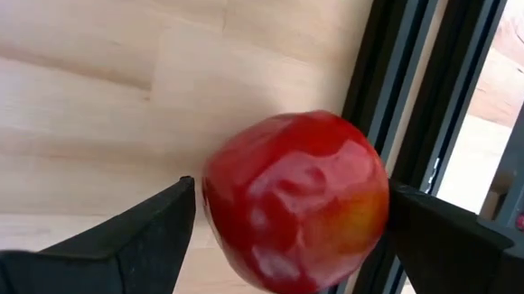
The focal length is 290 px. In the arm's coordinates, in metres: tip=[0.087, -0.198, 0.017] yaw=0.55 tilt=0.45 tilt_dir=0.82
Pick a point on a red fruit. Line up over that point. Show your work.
Red fruit: pixel (296, 181)
Going straight down, the gripper lands at: (291, 188)
Error right in the picture ≈ -0.011 m
Error up in the picture ≈ 0.013 m
Picture right, in the arm's axes = (cos(yaw), sin(yaw)) = (cos(0.55), sin(0.55)) = (0.853, 0.523)
Picture up, in the arm's axes = (-sin(yaw), cos(yaw)) = (-0.523, 0.853)
Move = error right × picture right + error up × picture up = -0.011 × (0.853, 0.523) + 0.013 × (-0.523, 0.853) = (-0.016, 0.005) m
Target = tip + move = (0.087, -0.198) + (-0.016, 0.005) = (0.071, -0.193) m
Distance to move = √((-0.016)² + 0.005²) = 0.017 m
Lined up to begin with (within 0.02 m)? 0.017 < 0.02, so yes
